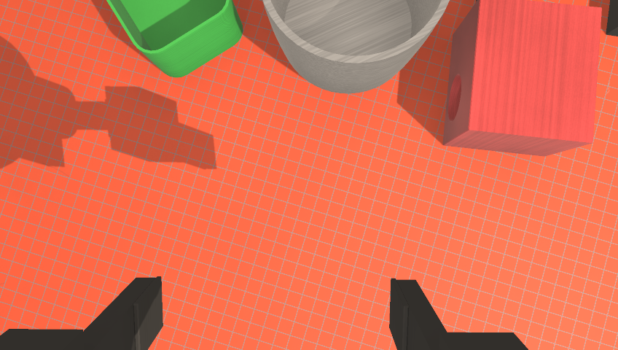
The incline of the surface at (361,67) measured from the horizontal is 89°.
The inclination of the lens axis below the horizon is 85°.
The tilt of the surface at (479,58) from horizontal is 2°.
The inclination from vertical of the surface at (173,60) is 0°.
